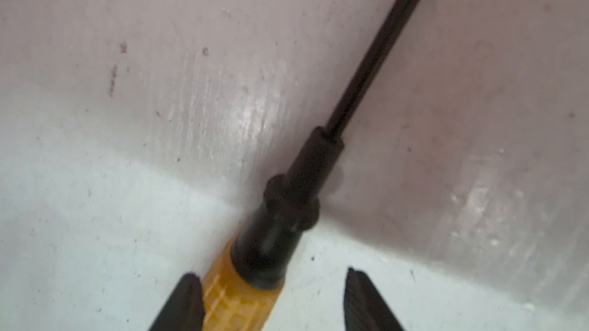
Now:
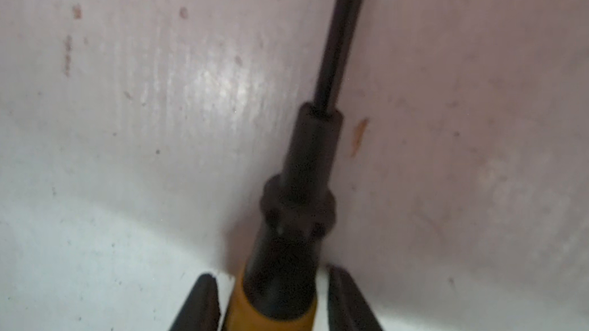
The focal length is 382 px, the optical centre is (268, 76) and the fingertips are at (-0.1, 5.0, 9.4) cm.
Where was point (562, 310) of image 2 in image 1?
[499, 298]
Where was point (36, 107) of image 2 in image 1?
[83, 121]
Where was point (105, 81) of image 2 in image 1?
[140, 102]
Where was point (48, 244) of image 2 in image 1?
[79, 240]
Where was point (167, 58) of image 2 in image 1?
[191, 85]
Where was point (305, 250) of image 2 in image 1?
[292, 237]
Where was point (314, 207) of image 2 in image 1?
[307, 207]
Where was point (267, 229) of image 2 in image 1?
[266, 214]
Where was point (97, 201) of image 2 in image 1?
[126, 201]
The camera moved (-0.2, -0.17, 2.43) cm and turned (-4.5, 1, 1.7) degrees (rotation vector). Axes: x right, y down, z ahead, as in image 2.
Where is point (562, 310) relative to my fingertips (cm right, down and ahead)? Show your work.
Same point in image 1: (499, 298)
Lens distortion: small
Corrected for the turn = (499, 298) rotated by (4.5, -1, -1.7) degrees = (487, 251)
Disparity in x = 487 - 562 = -75 px
Pixels from centre = 487 - 268 = 219 px
Depth = (focal length * move right - pixels from centre * move ahead) / disparity = (382 * (-0.2) - 219 * 2.43) / (-75) = (-76.4 - 532.17) / (-75) = -608.57 / (-75) = 8.1 cm
Right of the camera ~ 6.3 cm
Down from the camera ~ 4.7 cm
Offset = (right, down, depth) - fingertips = (6.3, 4.7, 8.1) - (-0.1, 5.0, 9.4) = (6.4, -0.3, -1.3) cm
Between the fingers? no
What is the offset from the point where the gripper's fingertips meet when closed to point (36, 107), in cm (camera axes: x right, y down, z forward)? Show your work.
Same point in image 1: (83, 121)
Lens distortion: small
Corrected for the turn = (83, 121) rotated by (4.5, -1, -1.7) degrees = (77, 97)
Disparity in x = 77 - 36 = 41 px
Pixels from centre = 77 - 268 = -191 px
Depth = (focal length * move right - pixels from centre * move ahead) / disparity = (382 * (-0.2) - (-191) * 2.43) / 41 = (-76.4 - (-464.13)) / 41 = 387.73 / 41 = 9.5 cm
Right of the camera = (x - centre x) * depth / focal length = (36 - 268) * 9.5 / 382 = -5.8 cm
Down from the camera = (y - centre y) * depth / focal length = (107 - 76) * 9.5 / 382 = 0.8 cm
Offset = (right, down, depth) - fingertips = (-5.8, 0.8, 9.5) - (-0.1, 5.0, 9.4) = (-5.7, -4.2, 0.1) cm
Between the fingers? no
